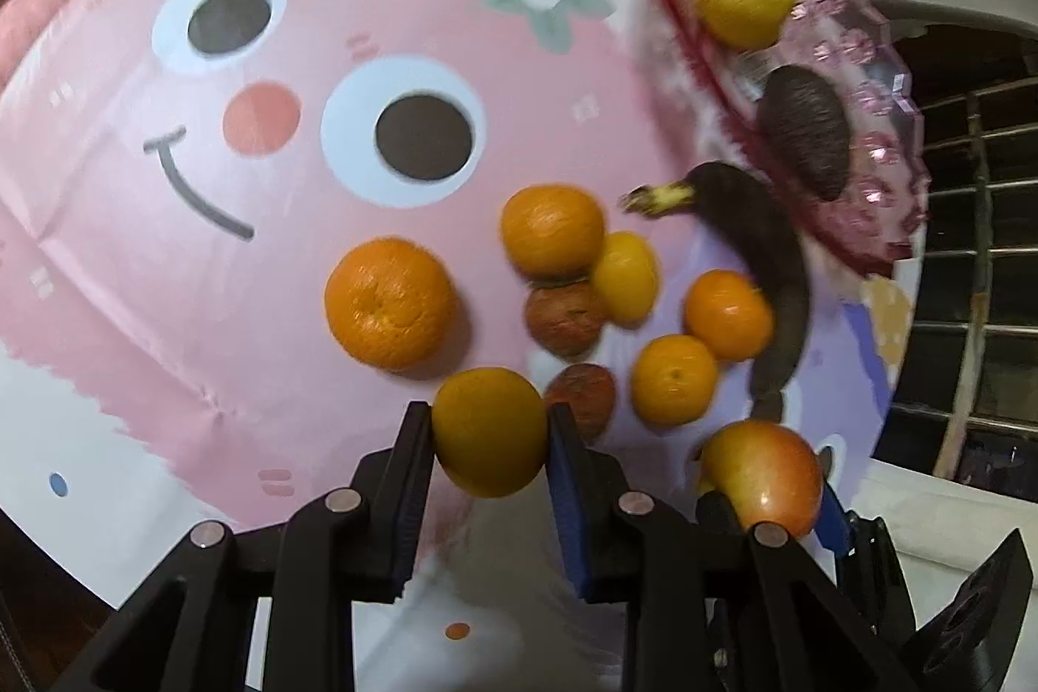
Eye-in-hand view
1. Okay, the small orange @ x=387, y=297 versus the dark avocado @ x=802, y=120: which one's closer to the camera?
The small orange.
2. width of the small orange @ x=387, y=297?
Approx. 4.3 cm.
